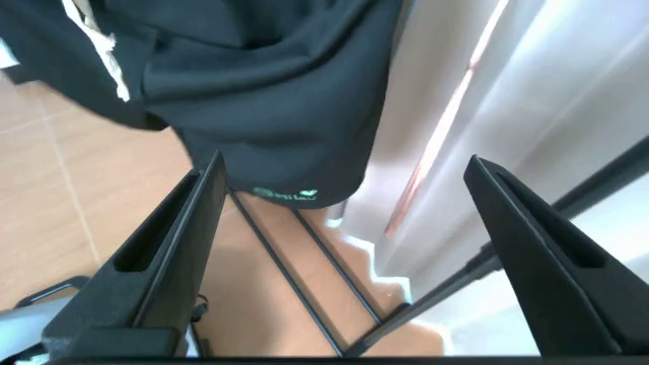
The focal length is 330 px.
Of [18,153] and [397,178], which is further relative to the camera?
[18,153]

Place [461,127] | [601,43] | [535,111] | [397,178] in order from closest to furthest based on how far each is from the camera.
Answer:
[601,43]
[535,111]
[461,127]
[397,178]

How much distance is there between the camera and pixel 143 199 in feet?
3.925

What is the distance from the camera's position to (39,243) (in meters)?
1.072

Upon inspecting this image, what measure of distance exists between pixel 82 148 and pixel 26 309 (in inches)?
28.10

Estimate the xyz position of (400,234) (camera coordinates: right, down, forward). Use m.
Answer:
(0.217, 0.144, 0.921)

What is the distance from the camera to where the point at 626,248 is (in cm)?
47.4

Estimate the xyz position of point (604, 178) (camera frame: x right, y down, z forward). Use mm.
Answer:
(220, -4, 252)

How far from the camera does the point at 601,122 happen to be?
410 millimetres

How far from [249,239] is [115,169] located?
0.596 m

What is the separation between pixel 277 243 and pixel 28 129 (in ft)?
3.667

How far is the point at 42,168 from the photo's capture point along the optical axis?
121.2 cm

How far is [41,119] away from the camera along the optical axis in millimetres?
1328

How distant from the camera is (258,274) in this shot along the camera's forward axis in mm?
1120

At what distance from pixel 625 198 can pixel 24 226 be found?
5.130 feet

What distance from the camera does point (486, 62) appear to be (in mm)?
497

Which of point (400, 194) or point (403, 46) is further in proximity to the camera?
point (400, 194)

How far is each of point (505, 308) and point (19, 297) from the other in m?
1.371

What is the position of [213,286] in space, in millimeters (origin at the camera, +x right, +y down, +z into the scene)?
(-363, 341, 1083)

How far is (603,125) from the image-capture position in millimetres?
408

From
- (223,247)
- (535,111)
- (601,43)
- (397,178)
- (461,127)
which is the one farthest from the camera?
(223,247)

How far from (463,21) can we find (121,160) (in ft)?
4.190
